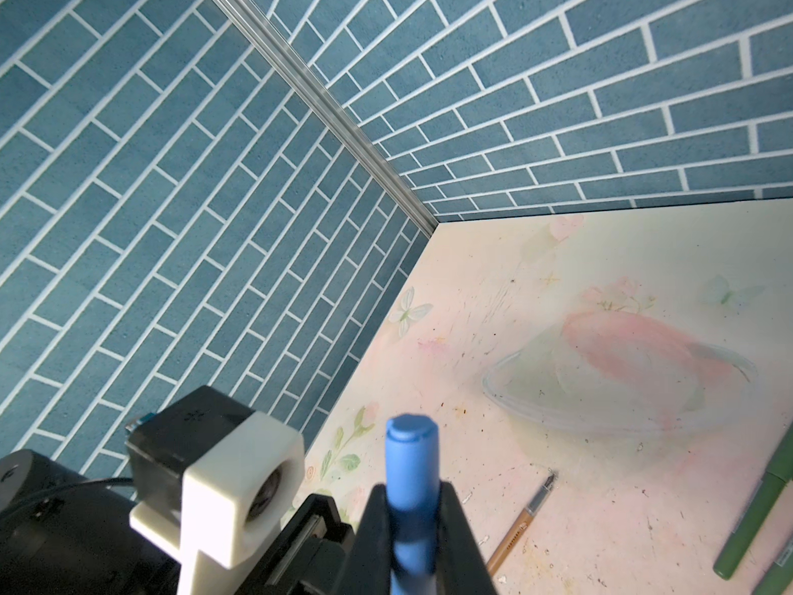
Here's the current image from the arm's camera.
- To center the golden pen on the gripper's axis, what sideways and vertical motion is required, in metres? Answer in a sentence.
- Slide 0.120 metres right and 0.255 metres down.
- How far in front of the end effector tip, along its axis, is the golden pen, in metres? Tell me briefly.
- Around 0.159 metres forward.
